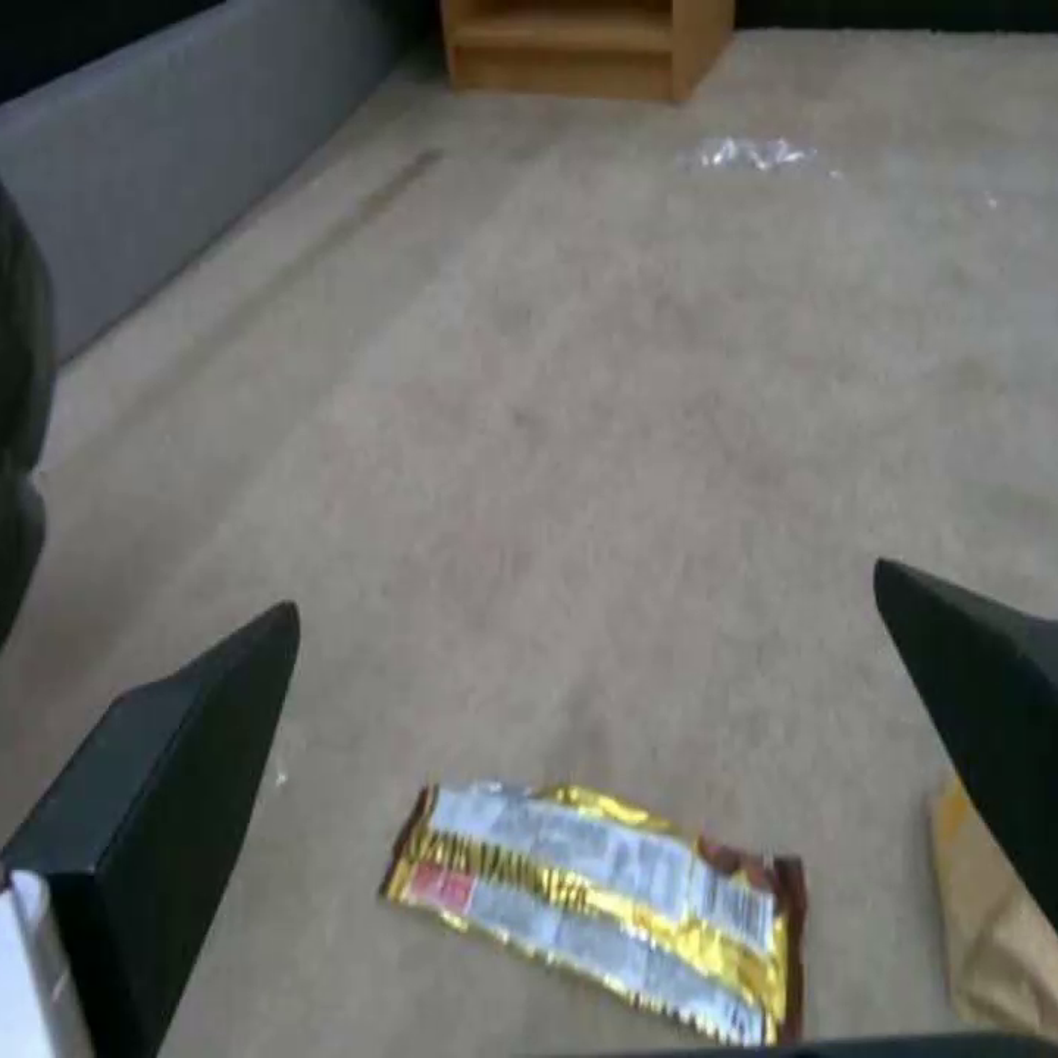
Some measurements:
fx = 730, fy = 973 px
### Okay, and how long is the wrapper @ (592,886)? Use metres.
About 0.202 metres

